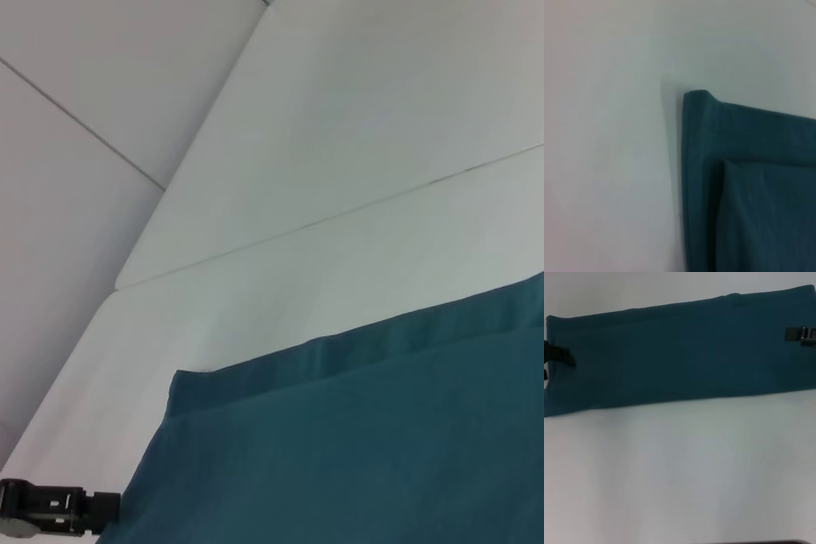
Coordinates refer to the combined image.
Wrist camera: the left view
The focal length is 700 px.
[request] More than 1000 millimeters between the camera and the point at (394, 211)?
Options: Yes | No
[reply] No
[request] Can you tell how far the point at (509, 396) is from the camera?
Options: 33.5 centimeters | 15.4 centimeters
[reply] 33.5 centimeters
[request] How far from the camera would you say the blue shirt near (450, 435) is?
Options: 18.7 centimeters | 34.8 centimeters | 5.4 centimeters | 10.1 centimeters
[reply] 34.8 centimeters
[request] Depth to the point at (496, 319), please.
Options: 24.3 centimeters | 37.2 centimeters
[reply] 37.2 centimeters
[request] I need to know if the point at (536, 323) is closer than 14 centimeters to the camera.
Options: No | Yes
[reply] No
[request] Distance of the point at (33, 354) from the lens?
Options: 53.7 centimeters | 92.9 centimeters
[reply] 92.9 centimeters
